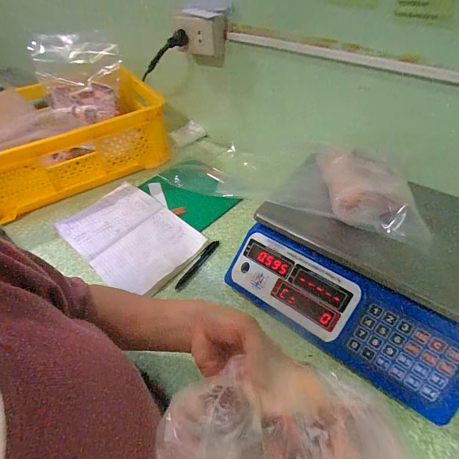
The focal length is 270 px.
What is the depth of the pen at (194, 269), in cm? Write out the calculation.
Edges: (217, 240), (176, 290)
Actual size across the line of sight: about 12.7 cm
Apparent size = sqrt((217 - 176)^2 + (290 - 240)^2) = 65 px
Depth = focal length * actual size / apparent size = 270 * 12.7 / 65 = 52.8 cm
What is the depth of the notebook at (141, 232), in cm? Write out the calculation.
Edges: (98, 199), (171, 278)
Actual size across the line of sight: about 22.7 cm
Apparent size = sqrt((171 - 98)^2 + (278 - 199)^2) = 108 px
Depth = focal length * actual size / apparent size = 270 * 22.7 / 108 = 56.8 cm
